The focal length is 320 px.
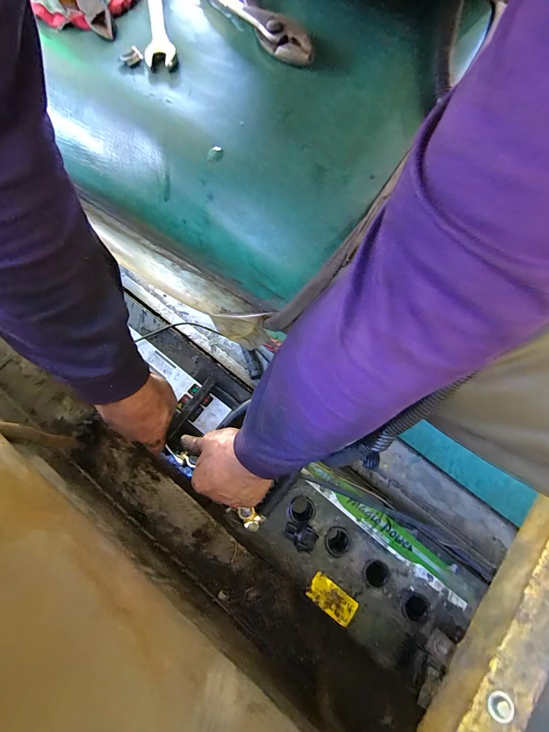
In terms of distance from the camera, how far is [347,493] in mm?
447

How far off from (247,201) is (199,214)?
1.65 inches

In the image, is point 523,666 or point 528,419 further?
point 523,666

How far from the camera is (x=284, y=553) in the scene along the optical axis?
1.399 ft

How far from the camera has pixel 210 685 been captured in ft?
0.64

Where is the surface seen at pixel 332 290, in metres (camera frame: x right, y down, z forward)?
(0.038, -0.049, 0.208)

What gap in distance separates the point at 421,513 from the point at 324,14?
61.4cm

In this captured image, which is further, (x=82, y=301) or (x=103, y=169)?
(x=103, y=169)

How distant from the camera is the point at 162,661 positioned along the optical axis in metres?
0.19

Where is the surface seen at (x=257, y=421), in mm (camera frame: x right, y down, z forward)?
(-15, 51, 291)

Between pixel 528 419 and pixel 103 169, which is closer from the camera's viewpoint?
pixel 528 419

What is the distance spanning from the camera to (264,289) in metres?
0.27

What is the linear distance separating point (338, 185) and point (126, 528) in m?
0.51

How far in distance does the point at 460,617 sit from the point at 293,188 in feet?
1.75

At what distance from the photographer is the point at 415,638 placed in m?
0.40

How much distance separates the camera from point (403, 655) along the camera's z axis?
1.290ft

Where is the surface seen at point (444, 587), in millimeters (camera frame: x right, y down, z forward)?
(222, 289, 416)

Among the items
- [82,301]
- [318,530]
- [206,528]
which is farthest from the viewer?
[206,528]

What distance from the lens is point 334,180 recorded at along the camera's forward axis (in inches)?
9.48

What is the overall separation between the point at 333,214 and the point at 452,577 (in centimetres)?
47.3

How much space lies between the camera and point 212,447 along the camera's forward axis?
0.38 meters

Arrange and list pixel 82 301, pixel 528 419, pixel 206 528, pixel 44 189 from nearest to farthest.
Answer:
1. pixel 44 189
2. pixel 528 419
3. pixel 82 301
4. pixel 206 528

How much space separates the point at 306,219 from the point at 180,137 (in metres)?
0.12
